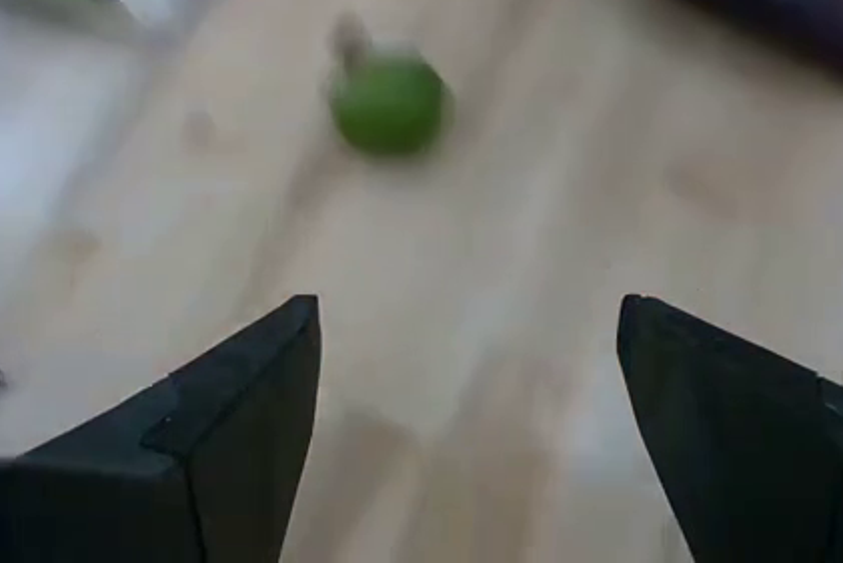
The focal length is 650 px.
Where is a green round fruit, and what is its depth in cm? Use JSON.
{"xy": [389, 101], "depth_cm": 27.2}
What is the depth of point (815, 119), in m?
0.290
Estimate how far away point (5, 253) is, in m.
0.308
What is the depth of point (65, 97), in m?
0.337
